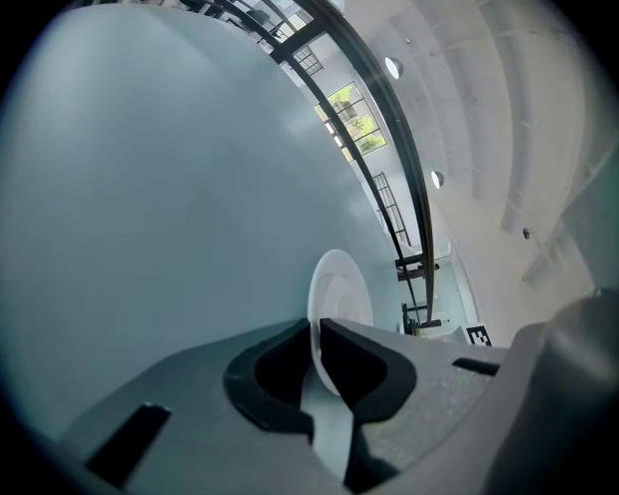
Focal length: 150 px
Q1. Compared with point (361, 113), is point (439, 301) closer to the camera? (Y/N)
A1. Y.

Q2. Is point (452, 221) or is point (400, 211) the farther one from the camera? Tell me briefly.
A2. Point (400, 211) is more distant.

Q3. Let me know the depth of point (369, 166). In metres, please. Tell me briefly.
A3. 7.00 m or so.

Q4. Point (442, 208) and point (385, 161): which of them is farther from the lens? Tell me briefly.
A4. Point (385, 161) is farther.

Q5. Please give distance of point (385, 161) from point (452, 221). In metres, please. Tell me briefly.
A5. About 4.69 m apart.

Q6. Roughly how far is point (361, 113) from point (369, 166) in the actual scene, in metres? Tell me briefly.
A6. I get 2.66 m.

